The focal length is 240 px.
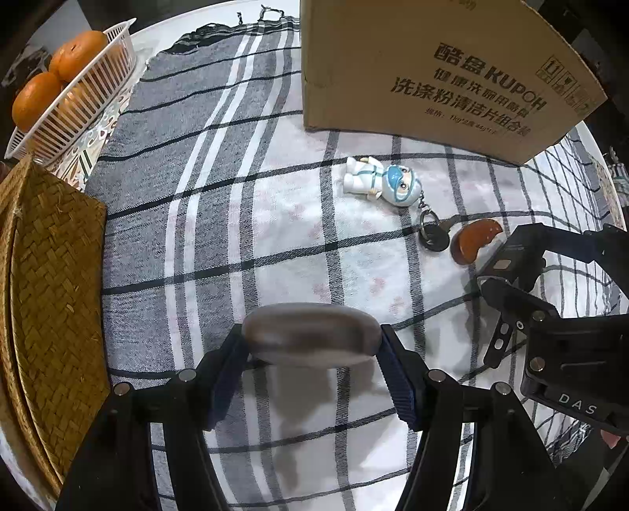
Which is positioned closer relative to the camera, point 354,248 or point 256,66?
point 354,248

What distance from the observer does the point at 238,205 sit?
149 millimetres

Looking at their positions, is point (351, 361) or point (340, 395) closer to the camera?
point (351, 361)

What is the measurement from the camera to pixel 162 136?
0.511ft

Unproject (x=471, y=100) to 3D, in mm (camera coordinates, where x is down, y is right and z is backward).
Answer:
(-111, 106, -105)

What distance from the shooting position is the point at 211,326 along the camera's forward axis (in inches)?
5.36

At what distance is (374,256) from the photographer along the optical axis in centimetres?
14.8

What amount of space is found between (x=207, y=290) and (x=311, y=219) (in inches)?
3.07

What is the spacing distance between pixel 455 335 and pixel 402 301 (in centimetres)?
5.0

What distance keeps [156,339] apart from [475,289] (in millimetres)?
227

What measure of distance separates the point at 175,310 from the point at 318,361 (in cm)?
10.1

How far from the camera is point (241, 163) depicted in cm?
15.4

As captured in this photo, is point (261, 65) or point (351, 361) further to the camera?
point (261, 65)

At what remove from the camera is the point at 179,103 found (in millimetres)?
162

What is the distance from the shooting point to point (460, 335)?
0.466 feet

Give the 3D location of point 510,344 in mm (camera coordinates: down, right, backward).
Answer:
(64, 164, -142)

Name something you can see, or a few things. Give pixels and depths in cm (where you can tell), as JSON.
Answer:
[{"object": "checked cloth", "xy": [235, 219], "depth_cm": 14.7}, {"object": "woven straw tray", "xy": [43, 283]}, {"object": "grey oval case", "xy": [310, 333], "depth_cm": 9.1}]

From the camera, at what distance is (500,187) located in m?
0.17
